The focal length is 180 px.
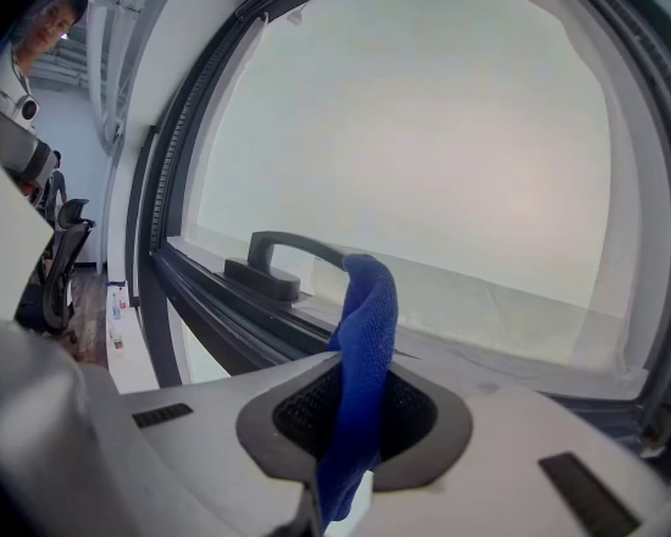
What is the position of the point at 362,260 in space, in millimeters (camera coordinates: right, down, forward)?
(16, -5, 109)

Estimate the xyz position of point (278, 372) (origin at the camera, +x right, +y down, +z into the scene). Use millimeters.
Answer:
(-28, 50, 81)

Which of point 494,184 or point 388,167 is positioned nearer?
point 494,184

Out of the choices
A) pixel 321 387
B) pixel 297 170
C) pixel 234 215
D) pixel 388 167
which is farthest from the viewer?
pixel 234 215

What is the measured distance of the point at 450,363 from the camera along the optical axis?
0.113 meters

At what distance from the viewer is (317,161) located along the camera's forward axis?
192 mm

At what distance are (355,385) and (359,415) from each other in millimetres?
18

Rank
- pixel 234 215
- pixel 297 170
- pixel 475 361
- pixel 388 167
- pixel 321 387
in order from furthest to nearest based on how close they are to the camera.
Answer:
pixel 234 215, pixel 297 170, pixel 388 167, pixel 475 361, pixel 321 387

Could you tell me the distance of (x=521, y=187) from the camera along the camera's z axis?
94 millimetres

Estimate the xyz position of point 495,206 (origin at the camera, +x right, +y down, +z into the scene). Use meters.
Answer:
(0.123, -0.048, 0.107)

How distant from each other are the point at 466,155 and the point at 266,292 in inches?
8.73

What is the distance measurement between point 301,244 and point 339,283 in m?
0.054

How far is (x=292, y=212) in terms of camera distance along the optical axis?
21.3 centimetres

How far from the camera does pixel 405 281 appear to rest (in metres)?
0.150

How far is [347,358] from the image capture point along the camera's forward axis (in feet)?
0.293

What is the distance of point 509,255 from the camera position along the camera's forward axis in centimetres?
10.4

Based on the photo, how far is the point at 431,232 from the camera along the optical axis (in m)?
0.136

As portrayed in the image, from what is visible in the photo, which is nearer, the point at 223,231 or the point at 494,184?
the point at 494,184

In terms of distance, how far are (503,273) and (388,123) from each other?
0.172 m

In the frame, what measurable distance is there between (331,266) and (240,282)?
4.16 inches

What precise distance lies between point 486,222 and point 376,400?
0.145 m

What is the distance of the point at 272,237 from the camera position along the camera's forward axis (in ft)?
0.605

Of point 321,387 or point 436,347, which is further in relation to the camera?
point 436,347
